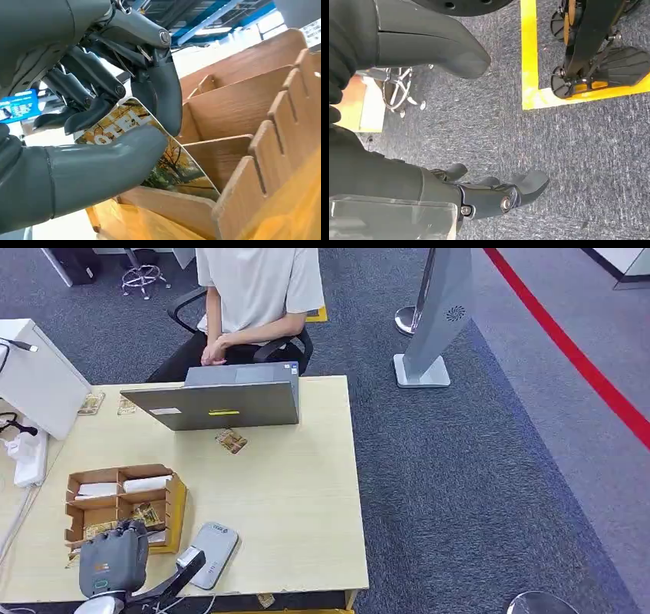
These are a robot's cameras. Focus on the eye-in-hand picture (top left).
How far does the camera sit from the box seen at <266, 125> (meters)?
Approx. 0.107 m.
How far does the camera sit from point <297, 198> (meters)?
Approx. 0.116 m.
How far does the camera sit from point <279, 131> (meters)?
Approx. 0.111 m.
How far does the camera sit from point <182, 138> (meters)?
Approx. 0.212 m.
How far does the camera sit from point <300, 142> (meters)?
Approx. 0.123 m.
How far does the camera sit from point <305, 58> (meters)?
Approx. 0.137 m.
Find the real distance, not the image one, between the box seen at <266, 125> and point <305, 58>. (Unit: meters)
Approx. 0.064 m.
